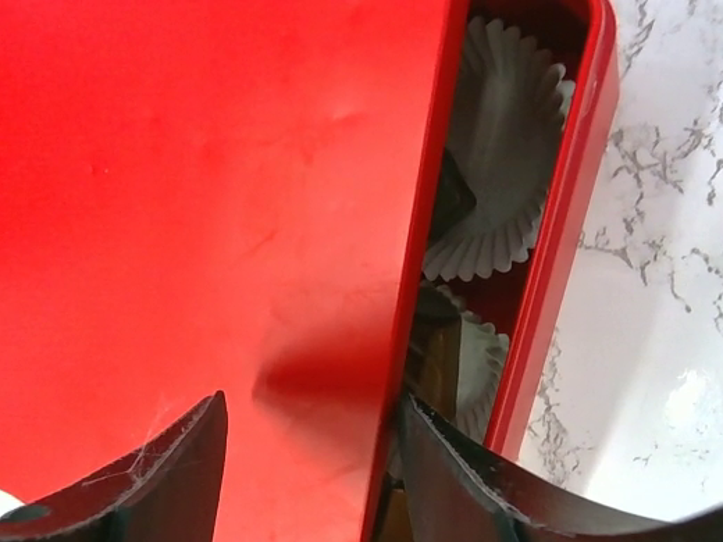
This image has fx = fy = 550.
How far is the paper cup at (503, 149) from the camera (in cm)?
14.7
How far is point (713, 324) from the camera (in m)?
0.153
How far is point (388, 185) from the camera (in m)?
0.127
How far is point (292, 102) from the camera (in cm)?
13.4
